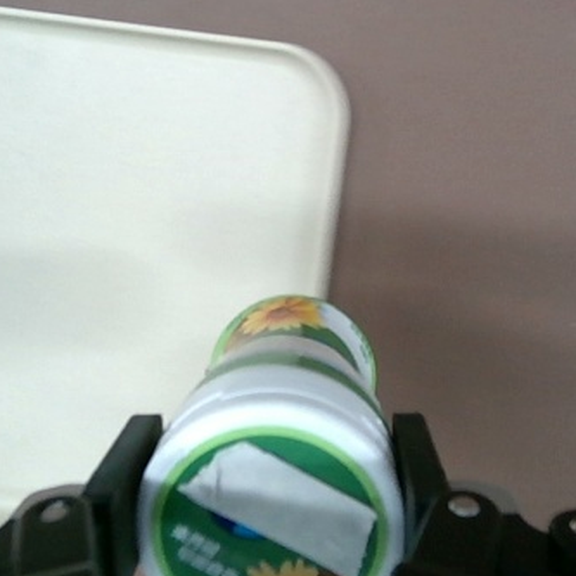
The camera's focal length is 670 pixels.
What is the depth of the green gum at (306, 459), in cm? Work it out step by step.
Real size ≈ 4.7 cm
Opposite edges: (151, 459), (393, 459)
Apparent size = 393 - 151 = 242 px
Distance = focal length · real size / apparent size = 670 · 4.7 / 242 = 13.0 cm
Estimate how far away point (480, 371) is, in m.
0.350
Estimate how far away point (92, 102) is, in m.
0.320
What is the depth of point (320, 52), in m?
0.319
